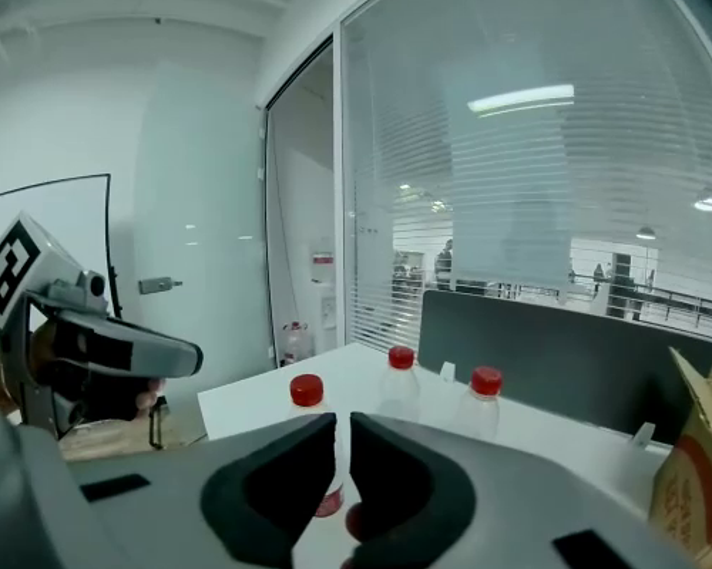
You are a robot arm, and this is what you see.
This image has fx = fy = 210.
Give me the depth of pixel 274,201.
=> Somewhere near 71.6 inches.
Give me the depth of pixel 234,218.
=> Somewhere near 53.5 inches.
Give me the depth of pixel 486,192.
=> Somewhere near 20.7 inches.
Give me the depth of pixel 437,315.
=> Somewhere near 22.8 inches.
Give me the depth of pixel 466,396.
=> Somewhere near 8.1 inches.
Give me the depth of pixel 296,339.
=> Somewhere near 73.8 inches.
